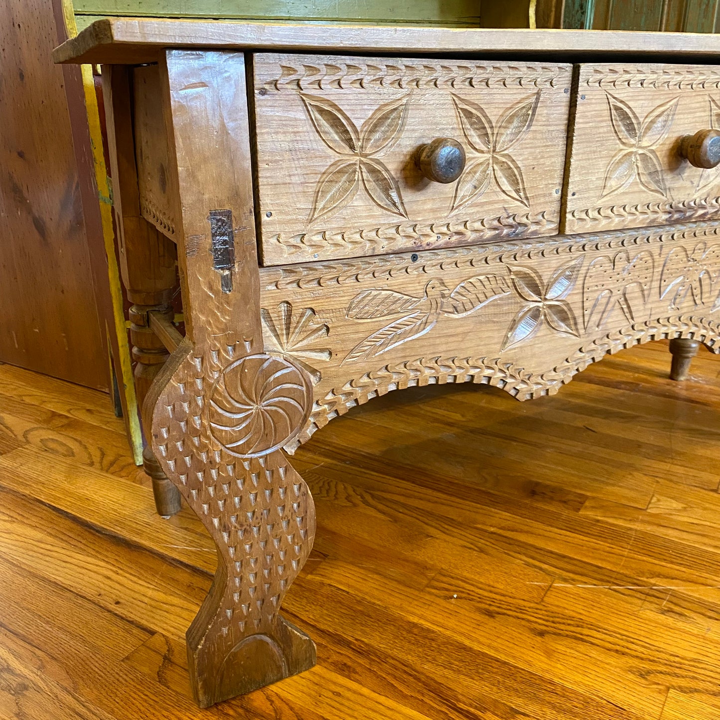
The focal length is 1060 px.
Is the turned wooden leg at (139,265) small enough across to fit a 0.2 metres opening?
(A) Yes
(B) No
A
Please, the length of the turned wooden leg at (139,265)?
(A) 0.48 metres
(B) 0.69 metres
B
